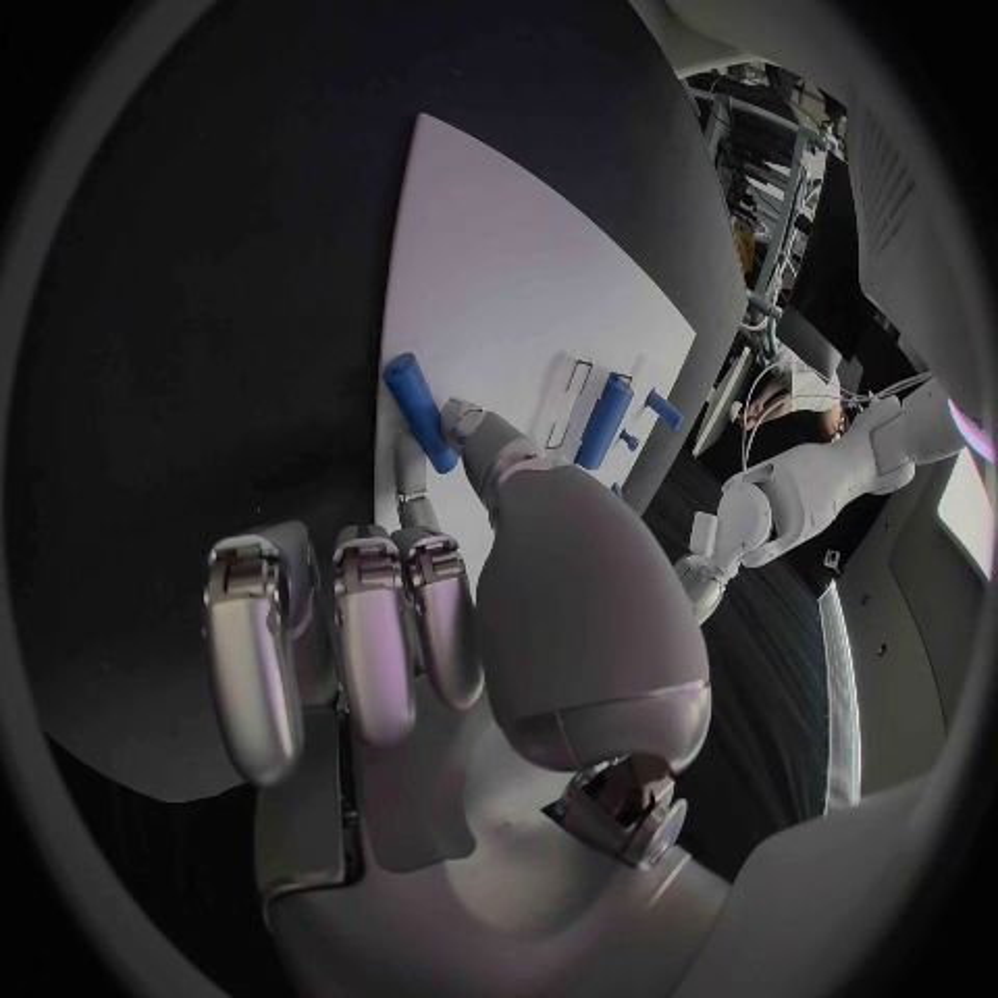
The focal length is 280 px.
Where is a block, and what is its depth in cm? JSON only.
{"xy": [603, 423], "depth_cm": 19.2}
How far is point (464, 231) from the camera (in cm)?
9.2
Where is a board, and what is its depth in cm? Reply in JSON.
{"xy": [541, 273], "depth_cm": 12.4}
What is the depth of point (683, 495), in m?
1.77
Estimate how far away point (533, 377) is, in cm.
16.2
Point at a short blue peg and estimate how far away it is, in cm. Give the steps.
Location: (421, 408)
Endpoints: (394, 358), (451, 471)
Size in pixels = sqrt((451 - 394)**2 + (471 - 358)**2) = 127 px
Real size ~ 5.4 cm
Distance = focal length * real size / size in pixels = 280 * 5.4 / 127 = 11.9 cm
